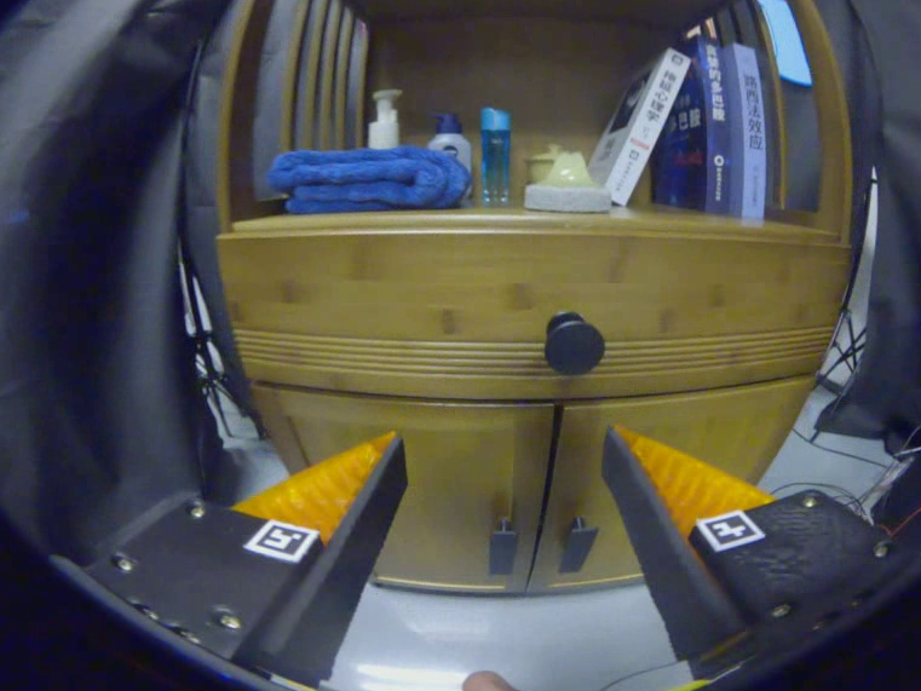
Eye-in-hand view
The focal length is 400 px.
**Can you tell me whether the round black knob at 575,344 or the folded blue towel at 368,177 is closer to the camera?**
The round black knob.

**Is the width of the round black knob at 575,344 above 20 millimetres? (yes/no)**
Yes.

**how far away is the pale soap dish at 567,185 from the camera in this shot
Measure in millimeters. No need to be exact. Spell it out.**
Three hundred millimetres.

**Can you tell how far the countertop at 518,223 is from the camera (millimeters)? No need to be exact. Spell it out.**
Two hundred sixty-one millimetres.

